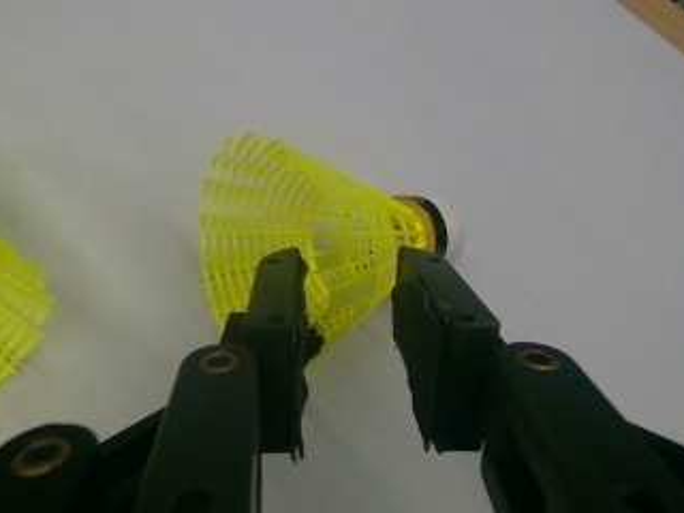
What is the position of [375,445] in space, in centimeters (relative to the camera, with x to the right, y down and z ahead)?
(1.0, 5.6, 13.8)

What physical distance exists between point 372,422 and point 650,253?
5.74 inches

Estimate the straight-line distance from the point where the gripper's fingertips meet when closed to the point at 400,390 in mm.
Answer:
53

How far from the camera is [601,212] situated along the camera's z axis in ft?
0.68

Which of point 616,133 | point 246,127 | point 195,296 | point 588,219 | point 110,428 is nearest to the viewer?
point 110,428

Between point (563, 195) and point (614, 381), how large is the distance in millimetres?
78

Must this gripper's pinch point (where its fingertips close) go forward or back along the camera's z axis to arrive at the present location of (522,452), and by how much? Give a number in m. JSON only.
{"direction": "back", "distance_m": 0.048}

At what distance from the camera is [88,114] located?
158 mm

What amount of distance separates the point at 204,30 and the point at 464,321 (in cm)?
17.3

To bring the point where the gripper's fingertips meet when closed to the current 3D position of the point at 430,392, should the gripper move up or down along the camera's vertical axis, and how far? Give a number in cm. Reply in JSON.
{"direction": "down", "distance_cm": 1.7}

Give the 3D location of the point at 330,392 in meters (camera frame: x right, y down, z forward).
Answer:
(-0.004, 0.041, 0.141)

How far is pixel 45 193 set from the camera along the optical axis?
0.14 meters

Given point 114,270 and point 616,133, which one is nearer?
point 114,270

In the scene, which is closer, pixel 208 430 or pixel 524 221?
pixel 208 430

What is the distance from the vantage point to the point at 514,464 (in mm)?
68

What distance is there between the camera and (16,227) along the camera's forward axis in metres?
0.14

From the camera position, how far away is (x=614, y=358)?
17.6cm

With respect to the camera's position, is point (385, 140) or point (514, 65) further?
point (514, 65)

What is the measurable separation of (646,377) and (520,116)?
12.1 cm

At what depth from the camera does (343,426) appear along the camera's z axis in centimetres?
13.8

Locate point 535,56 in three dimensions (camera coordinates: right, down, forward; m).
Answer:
(0.098, -0.102, 0.244)

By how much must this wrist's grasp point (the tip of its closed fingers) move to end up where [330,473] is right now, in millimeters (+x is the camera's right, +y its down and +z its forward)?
(-4, 55, 19)

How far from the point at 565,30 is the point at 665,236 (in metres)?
0.13

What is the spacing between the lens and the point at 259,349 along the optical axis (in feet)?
0.24

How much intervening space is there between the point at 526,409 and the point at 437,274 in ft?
0.11

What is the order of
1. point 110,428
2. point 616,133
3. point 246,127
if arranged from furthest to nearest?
point 616,133 → point 246,127 → point 110,428

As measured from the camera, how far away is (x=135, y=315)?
134 millimetres
